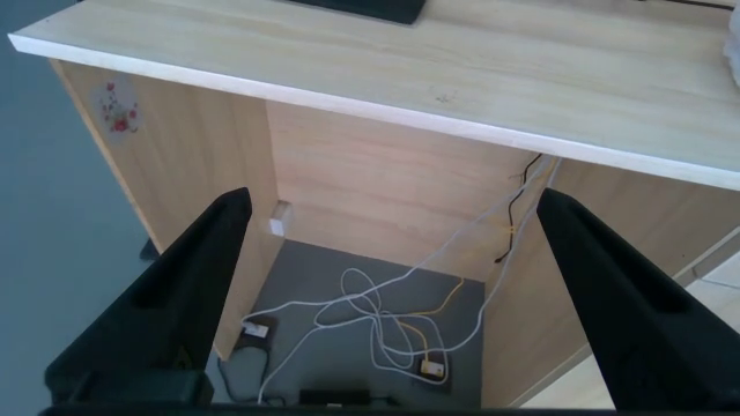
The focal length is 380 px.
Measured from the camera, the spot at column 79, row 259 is 51 inches away.
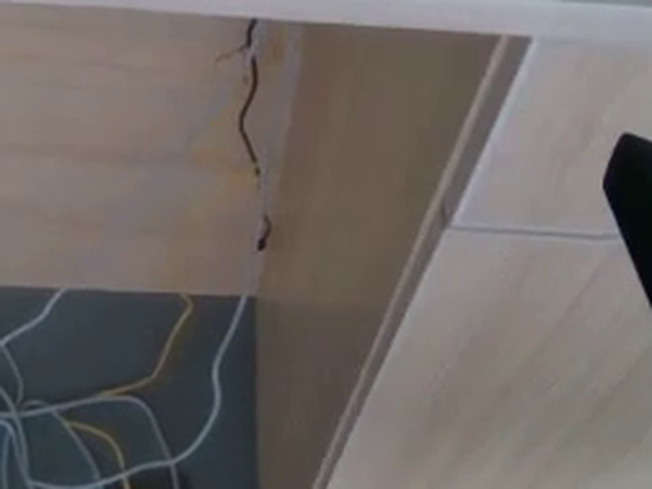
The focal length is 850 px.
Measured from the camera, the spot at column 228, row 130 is 40 inches away.
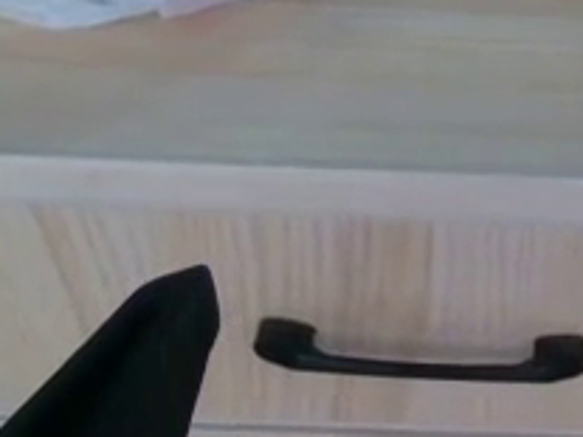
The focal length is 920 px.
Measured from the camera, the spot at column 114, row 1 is 15 inches away.
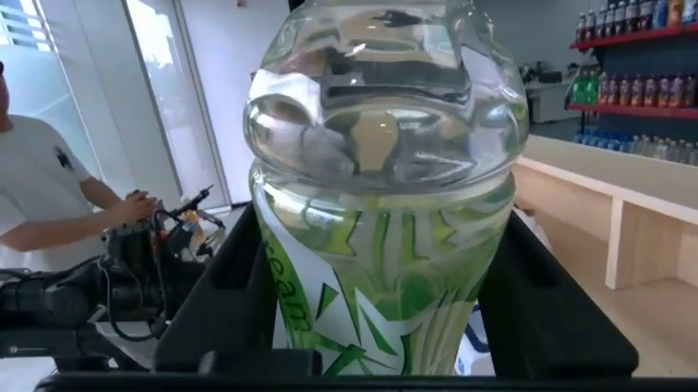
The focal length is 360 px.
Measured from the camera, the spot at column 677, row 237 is 21 inches away.
